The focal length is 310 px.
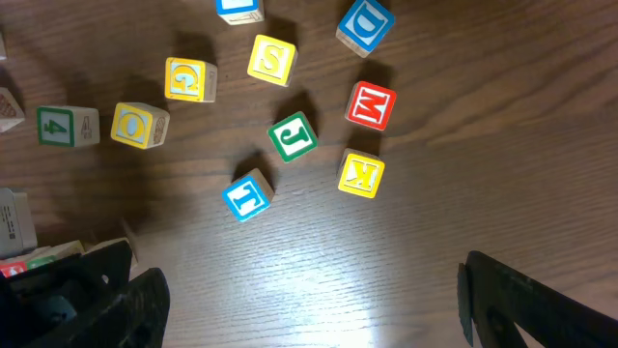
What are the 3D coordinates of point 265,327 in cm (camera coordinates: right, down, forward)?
(-4.1, 15.4, 31.1)

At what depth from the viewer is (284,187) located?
0.280 meters

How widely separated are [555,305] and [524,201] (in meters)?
0.255

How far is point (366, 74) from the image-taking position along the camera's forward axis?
0.842 feet

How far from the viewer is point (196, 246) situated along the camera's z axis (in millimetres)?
295

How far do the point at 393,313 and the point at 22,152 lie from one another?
0.377m

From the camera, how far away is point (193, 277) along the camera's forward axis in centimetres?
30.3

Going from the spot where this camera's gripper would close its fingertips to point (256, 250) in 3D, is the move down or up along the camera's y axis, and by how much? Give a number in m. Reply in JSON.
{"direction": "down", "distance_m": 0.039}

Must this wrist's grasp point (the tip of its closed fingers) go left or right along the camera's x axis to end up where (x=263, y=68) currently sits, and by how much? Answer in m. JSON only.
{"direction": "left", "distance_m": 0.031}

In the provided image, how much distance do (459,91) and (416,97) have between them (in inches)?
1.37

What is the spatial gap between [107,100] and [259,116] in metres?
0.133

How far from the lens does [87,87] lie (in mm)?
268

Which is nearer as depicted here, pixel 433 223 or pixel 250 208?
pixel 250 208

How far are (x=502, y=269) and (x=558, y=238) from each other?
0.886ft

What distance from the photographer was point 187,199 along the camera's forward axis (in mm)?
286

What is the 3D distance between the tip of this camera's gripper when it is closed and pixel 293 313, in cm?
23.6

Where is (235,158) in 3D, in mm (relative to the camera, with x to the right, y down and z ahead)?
(-62, -13, 276)

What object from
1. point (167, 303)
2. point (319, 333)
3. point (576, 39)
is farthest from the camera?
point (319, 333)

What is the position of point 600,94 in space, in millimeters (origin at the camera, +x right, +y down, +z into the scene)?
(239, -63, 252)

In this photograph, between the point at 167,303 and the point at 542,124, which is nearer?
the point at 167,303

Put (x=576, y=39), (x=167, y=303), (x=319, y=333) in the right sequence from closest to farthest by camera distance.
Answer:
(x=167, y=303), (x=576, y=39), (x=319, y=333)

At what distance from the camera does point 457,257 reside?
0.287 metres

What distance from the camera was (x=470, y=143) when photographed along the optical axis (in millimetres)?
265

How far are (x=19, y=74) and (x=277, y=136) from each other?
0.768ft

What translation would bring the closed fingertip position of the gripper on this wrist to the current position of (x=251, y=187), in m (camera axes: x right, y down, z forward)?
(-0.043, -0.023, 0.155)

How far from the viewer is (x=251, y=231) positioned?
290 mm

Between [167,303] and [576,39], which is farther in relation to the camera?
[576,39]
